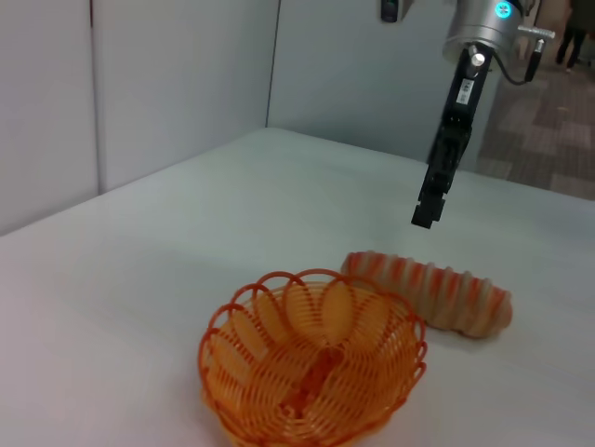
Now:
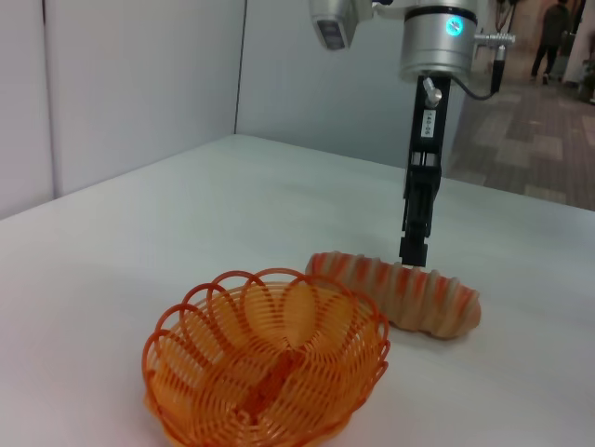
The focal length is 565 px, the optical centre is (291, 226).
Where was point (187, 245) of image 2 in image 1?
[226, 241]
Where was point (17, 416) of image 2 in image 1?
[80, 406]
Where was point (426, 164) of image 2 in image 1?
moved
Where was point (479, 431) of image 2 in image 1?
[510, 429]
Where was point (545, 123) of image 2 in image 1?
[573, 109]
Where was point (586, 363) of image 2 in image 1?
out of view
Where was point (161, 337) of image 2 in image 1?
[212, 335]
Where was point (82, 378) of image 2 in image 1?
[137, 370]
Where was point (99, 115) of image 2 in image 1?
[140, 113]
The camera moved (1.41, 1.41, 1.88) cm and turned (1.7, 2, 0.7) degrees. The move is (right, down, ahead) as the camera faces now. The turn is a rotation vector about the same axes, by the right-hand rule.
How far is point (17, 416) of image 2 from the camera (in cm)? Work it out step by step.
In image 1: (80, 406)
Lens distortion: small
With the camera's turn undone = (80, 406) rotated by (-1.7, -2, -0.7) degrees = (57, 430)
Parallax in x = 57 − 17 = 40 px
Pixels from centre = 57 − 291 = -234 px
Depth = (focal length × move right − pixels from centre × move ahead) / parallax = (565 × 1.41 − (-234) × 1.88) / 40 = (796.65 − (-439.92)) / 40 = 1236.57 / 40 = 30.9 cm
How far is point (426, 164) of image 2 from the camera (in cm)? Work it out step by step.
In image 1: it moved, so can't triangulate
Estimated depth ≈ 40.3 cm
